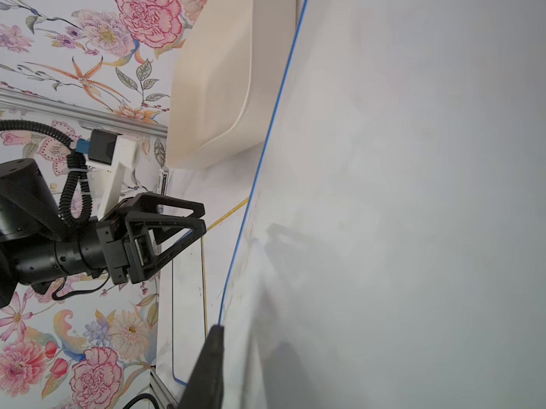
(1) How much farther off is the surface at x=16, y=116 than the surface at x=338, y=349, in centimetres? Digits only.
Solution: 39.9
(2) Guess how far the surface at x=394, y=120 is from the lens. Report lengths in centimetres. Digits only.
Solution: 23.4
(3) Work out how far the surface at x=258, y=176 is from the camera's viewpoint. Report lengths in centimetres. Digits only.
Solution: 39.5
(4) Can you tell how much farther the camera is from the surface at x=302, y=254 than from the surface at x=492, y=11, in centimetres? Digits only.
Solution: 12.2
